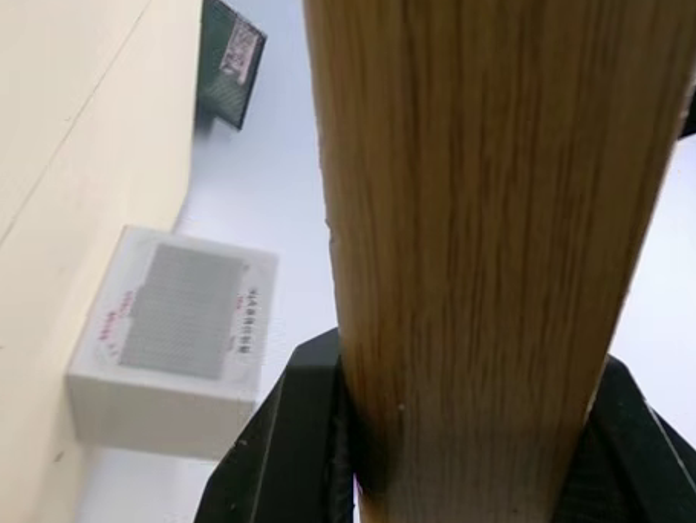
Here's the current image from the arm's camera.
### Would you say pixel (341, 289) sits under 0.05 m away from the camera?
no

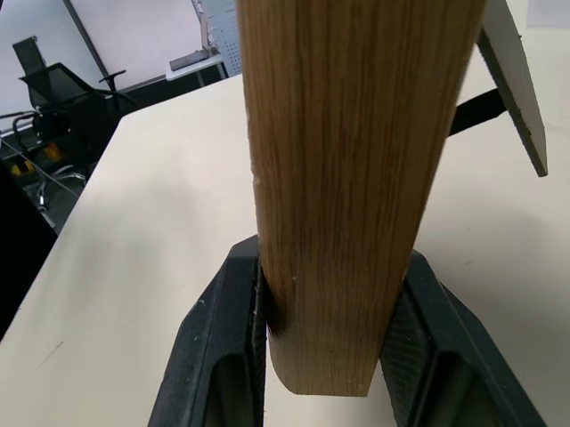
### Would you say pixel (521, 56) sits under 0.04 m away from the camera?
no

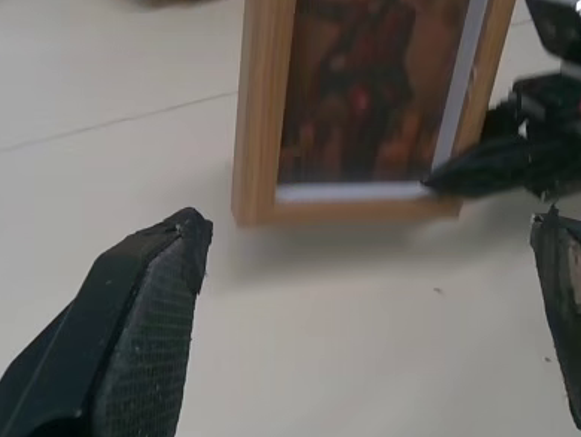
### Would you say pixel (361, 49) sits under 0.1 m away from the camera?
no

